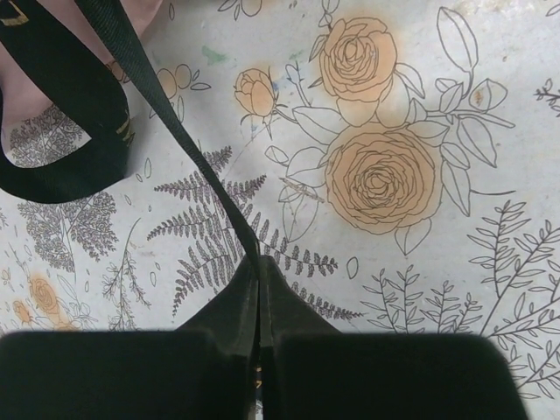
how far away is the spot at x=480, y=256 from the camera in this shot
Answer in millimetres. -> The camera is 126 millimetres from the spot at x=480, y=256.
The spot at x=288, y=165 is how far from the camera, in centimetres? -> Close to 15 centimetres.
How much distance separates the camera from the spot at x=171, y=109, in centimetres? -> Roughly 16 centimetres from the viewpoint.
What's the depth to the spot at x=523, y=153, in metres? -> Maybe 0.11 metres.
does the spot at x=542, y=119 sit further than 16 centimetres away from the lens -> No
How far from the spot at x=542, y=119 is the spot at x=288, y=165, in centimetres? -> About 8 centimetres apart.
